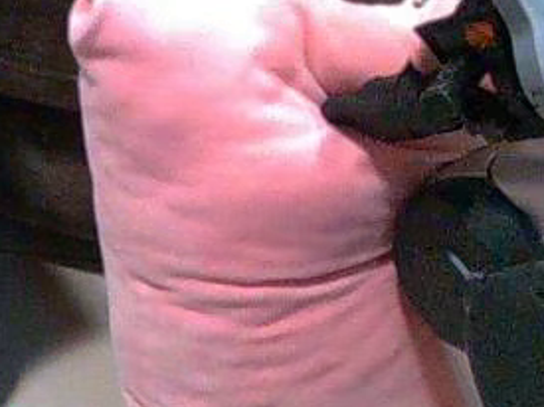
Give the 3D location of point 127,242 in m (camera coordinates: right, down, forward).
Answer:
(-0.077, 0.021, 0.425)

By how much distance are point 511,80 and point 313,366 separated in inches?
7.31

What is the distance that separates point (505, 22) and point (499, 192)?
0.327ft

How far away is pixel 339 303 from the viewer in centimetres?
42.1

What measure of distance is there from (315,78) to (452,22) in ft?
0.227

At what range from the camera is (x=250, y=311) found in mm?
417

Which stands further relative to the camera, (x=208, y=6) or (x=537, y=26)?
(x=208, y=6)

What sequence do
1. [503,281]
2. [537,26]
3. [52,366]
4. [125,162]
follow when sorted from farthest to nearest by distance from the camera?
[52,366] → [125,162] → [537,26] → [503,281]

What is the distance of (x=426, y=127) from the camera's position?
348 millimetres

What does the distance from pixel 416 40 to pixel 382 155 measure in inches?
2.37

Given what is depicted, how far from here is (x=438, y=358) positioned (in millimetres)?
462

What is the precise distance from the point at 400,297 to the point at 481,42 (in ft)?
0.526

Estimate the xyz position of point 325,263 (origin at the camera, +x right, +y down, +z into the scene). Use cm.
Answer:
(2.6, 3.1, 41.1)

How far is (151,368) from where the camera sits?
0.458 meters

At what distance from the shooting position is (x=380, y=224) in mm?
416

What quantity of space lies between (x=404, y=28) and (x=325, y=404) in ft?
0.680

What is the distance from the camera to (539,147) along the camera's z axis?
0.377 m

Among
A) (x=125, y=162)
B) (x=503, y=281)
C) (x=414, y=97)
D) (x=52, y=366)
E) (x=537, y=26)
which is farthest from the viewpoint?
(x=52, y=366)

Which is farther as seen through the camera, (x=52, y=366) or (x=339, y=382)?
(x=52, y=366)

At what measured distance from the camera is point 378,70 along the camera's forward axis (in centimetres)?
37.3

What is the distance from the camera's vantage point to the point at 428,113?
1.117ft

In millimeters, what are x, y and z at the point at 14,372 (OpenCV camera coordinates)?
(-207, 137, 627)

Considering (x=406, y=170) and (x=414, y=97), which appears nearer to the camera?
(x=414, y=97)
